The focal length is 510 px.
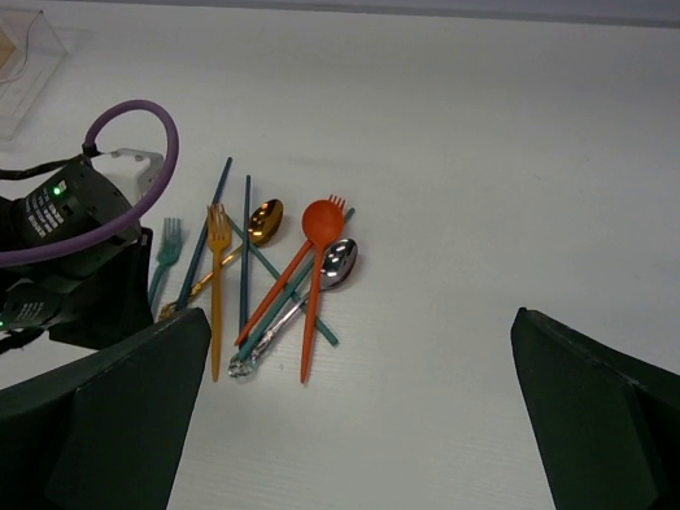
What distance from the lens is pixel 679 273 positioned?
460 mm

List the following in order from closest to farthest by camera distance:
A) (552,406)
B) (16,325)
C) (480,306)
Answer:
(552,406)
(16,325)
(480,306)

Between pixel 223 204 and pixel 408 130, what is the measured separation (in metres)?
0.217

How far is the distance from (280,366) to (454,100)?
1.159 feet

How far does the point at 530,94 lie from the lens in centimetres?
57.3

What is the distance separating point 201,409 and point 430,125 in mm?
375

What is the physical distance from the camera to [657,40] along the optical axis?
59.2 cm

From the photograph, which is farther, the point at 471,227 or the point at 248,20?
the point at 248,20

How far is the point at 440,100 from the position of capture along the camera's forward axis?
0.582 metres

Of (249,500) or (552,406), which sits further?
(249,500)

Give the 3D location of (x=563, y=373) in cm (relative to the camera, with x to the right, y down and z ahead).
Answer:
(4.8, 2.5, 10.7)

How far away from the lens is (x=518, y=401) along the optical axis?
1.393 feet

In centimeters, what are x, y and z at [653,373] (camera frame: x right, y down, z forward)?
(5.7, 2.1, 9.0)

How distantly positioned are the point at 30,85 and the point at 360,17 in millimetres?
435

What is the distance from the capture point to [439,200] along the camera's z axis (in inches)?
20.52

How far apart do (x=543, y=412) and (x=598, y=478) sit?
1.16 inches

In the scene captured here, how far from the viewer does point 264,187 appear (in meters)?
0.551

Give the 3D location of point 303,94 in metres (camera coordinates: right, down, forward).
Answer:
(-0.044, -0.191, 0.607)

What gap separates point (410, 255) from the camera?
49.6 centimetres

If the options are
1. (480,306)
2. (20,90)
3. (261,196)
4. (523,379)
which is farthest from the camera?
(20,90)

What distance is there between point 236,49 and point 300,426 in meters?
0.474

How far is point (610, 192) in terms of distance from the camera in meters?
0.506

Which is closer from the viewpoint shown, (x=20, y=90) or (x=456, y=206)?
(x=456, y=206)
